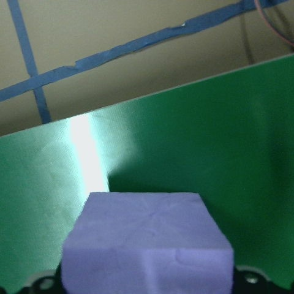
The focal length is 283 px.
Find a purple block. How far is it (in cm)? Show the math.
Location: (145, 244)
Edges: (63, 243), (229, 243)
Size in pixels = 229 − 63 = 166 px
Real size ≈ 6.5 cm
Distance = focal length × real size / size in pixels = 283 × 6.5 / 166 = 11.1 cm
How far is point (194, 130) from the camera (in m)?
0.141
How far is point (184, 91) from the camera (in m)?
0.139
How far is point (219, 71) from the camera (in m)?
0.197
